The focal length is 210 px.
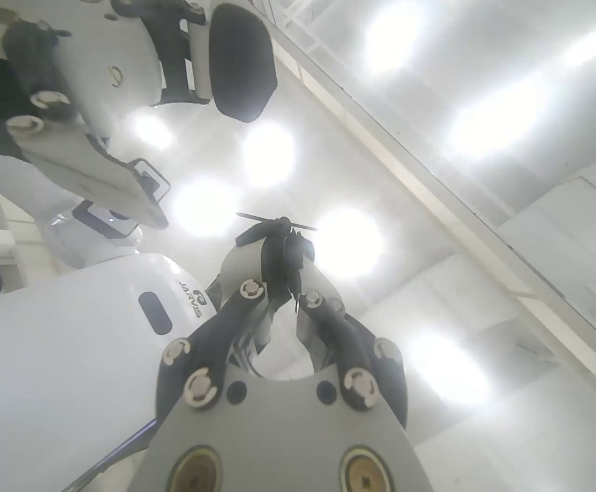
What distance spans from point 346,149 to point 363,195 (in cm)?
68.0

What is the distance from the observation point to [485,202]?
217.3cm

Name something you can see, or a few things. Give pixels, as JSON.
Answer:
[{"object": "thin black zip tie", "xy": [284, 222]}]

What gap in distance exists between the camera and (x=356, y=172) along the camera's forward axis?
275.8cm

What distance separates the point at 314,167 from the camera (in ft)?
9.366

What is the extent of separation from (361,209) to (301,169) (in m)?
0.976

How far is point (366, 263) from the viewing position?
102.11 inches

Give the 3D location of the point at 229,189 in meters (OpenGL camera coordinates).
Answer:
(-0.822, 0.795, -3.001)

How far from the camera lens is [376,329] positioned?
2.352 metres

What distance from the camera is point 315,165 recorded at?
286.1 cm

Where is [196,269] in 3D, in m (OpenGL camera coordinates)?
(-1.253, -0.355, -2.878)

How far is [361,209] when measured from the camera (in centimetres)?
270.3

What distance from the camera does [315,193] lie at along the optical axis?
2783mm

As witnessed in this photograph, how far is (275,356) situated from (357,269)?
1520 millimetres

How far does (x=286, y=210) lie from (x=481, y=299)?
2.406 m
